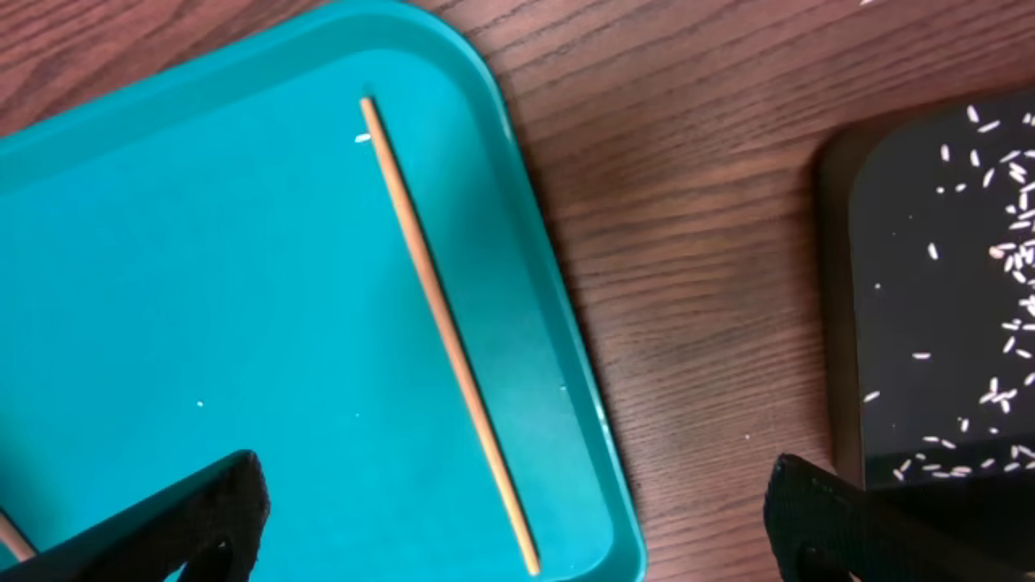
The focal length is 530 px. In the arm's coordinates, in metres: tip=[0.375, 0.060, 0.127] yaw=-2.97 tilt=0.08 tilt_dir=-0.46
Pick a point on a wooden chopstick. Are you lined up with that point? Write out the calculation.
Wooden chopstick: at (382, 147)
Spot straight below the gripper: (534, 260)
Error right in the image: about -0.061 m
Error up in the image: about 0.042 m
Image right, in the arm's axes = (cos(yaw), sin(yaw)) = (cos(-2.97), sin(-2.97)) = (-0.985, -0.171)
Image up, in the arm's axes = (-sin(yaw), cos(yaw)) = (0.171, -0.985)
Move = error right * image right + error up * image up = -0.061 * (-0.985, -0.171) + 0.042 * (0.171, -0.985) = (0.067, -0.031) m
Goal = tip + move = (0.375, 0.060) + (0.067, -0.031) = (0.442, 0.029) m
Distance to move = sqrt(0.067^2 + (-0.031)^2) = 0.074 m
Lined up (within 0.02 m)? 0.074 >= 0.02, so no
